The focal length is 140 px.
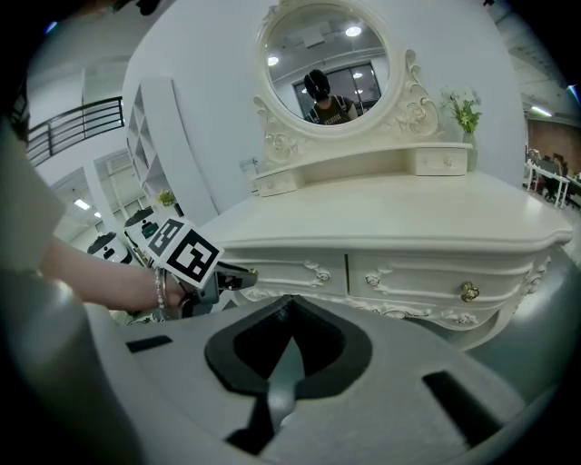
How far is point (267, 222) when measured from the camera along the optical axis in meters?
0.304

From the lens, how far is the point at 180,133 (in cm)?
69.5

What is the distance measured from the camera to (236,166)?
0.700 meters

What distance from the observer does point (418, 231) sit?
0.445 feet

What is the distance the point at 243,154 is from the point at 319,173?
16.88 inches

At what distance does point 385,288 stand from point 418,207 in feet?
0.483

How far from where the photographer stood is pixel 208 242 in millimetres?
167

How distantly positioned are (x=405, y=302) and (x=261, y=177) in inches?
21.90

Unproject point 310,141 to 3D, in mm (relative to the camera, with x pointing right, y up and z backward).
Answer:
(68, 328, -459)

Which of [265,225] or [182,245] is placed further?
[265,225]

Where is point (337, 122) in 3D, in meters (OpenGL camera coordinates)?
(0.160, 0.385, -0.408)

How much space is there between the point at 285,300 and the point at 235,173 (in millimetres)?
808

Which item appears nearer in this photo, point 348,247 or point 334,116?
point 348,247

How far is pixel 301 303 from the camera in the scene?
8.9 centimetres

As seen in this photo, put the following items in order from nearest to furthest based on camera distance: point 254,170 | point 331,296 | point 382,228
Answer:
point 382,228, point 331,296, point 254,170

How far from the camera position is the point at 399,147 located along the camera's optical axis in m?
0.273

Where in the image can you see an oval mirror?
(338, 67)

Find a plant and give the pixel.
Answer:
(466, 108)

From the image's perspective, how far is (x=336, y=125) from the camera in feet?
1.301

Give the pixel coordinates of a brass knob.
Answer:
(467, 291)
